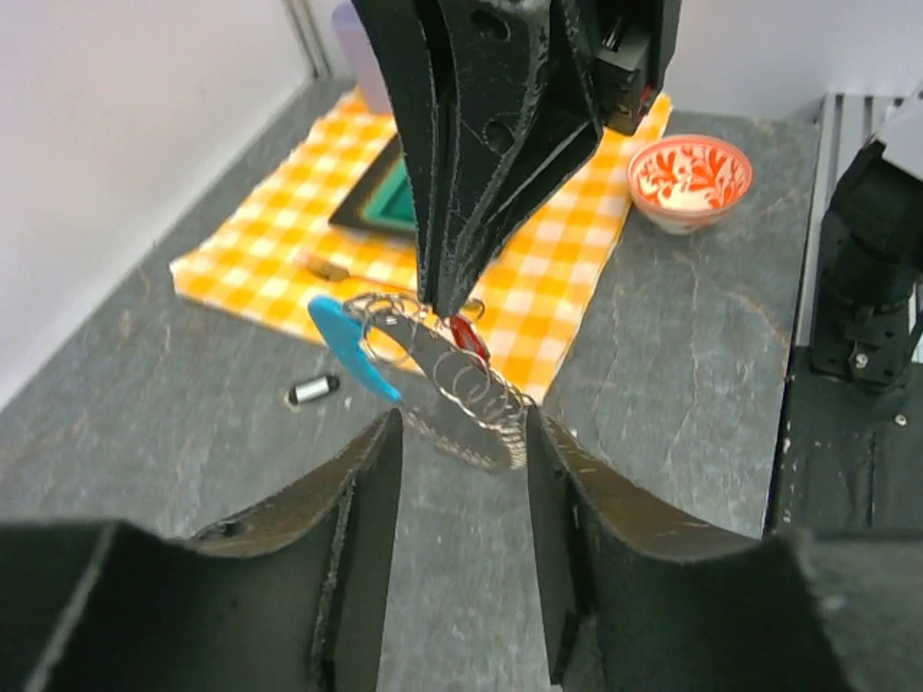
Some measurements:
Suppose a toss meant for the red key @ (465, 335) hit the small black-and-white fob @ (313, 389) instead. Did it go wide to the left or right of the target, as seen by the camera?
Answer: Left.
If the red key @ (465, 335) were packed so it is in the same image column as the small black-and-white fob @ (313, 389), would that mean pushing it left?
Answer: Yes.
